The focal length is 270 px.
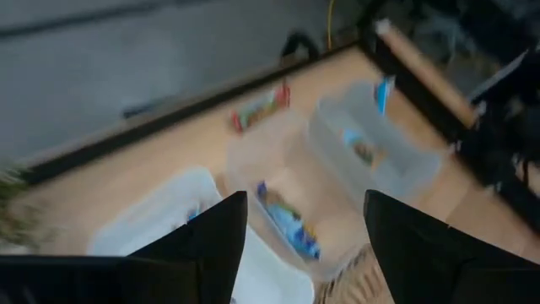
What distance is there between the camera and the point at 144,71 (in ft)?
4.61

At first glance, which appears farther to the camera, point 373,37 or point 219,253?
point 373,37

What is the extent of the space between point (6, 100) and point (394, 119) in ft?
4.81

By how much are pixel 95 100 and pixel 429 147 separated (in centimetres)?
134.8

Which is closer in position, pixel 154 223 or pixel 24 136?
pixel 154 223

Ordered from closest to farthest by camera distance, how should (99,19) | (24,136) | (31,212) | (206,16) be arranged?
(31,212) < (24,136) < (99,19) < (206,16)

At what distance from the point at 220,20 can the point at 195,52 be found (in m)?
0.36

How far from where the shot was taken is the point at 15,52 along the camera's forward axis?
122.7 centimetres

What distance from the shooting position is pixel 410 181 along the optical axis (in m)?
0.46

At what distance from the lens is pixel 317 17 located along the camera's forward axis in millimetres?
2142

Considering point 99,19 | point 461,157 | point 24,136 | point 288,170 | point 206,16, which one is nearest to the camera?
point 288,170

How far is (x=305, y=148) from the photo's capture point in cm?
45.9

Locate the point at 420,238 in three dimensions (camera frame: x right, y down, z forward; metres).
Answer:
(0.037, 0.021, 0.068)

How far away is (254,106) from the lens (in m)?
0.44

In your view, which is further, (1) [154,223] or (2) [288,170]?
(2) [288,170]

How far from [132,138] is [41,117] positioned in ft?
3.60

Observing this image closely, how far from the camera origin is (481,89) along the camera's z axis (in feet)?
2.52

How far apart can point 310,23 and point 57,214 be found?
213.5 cm

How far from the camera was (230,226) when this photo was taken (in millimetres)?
83

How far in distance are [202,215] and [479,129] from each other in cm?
68.7

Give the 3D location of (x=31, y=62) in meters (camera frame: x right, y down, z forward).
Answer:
(-1.095, -0.418, 1.228)

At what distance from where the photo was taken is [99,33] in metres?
1.43

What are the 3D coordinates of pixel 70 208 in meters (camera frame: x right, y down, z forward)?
(-0.233, 0.061, 0.311)
